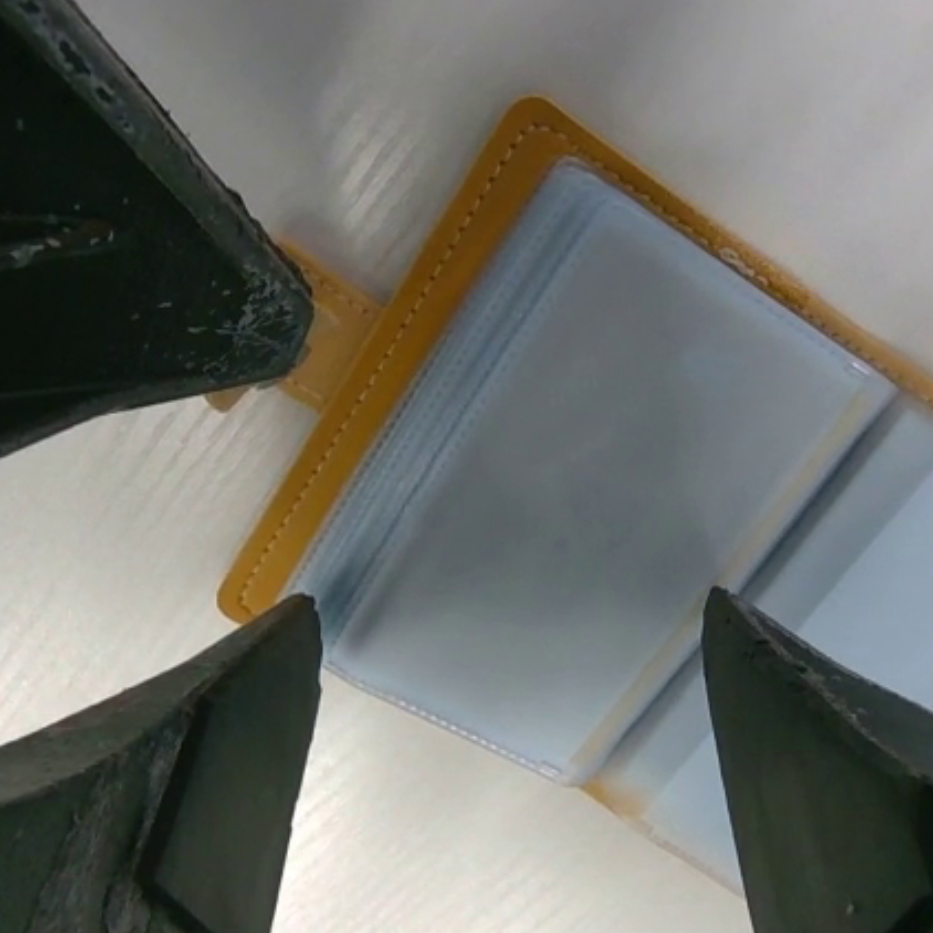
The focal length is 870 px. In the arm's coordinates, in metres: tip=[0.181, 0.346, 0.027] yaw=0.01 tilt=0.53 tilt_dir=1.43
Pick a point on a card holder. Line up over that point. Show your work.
Card holder: pixel (370, 385)
Spot straight below the gripper: (511, 600)
Error right in the image ≈ -0.024 m
Error up in the image ≈ 0.037 m
Image right, in the arm's axes = (cos(yaw), sin(yaw)) = (cos(0.01), sin(0.01)) = (1.000, 0.010)
Image up, in the arm's axes = (-sin(yaw), cos(yaw)) = (-0.010, 1.000)
Move = error right × image right + error up × image up = -0.024 × (1.000, 0.010) + 0.037 × (-0.010, 1.000) = (-0.024, 0.037) m
New position = tip + move = (0.181, 0.346) + (-0.024, 0.037) = (0.157, 0.383) m
Distance to move = √((-0.024)² + 0.037²) = 0.044 m
Lined up before the move (within 0.02 m)? 0.044 ≥ 0.02, so no
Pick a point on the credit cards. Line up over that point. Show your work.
Credit cards: pixel (582, 474)
Spot straight below the gripper: (511, 600)
Error right in the image ≈ 0.011 m
Error up in the image ≈ 0.023 m
Image right, in the arm's axes = (cos(yaw), sin(yaw)) = (cos(0.01), sin(0.01)) = (1.000, 0.010)
Image up, in the arm's axes = (-sin(yaw), cos(yaw)) = (-0.010, 1.000)
Move = error right × image right + error up × image up = 0.011 × (1.000, 0.010) + 0.023 × (-0.010, 1.000) = (0.011, 0.023) m
New position = tip + move = (0.181, 0.346) + (0.011, 0.023) = (0.192, 0.369) m
Distance to move = √(0.011² + 0.023²) = 0.025 m
Lined up before the move (within 0.02 m)? 0.025 ≥ 0.02, so no
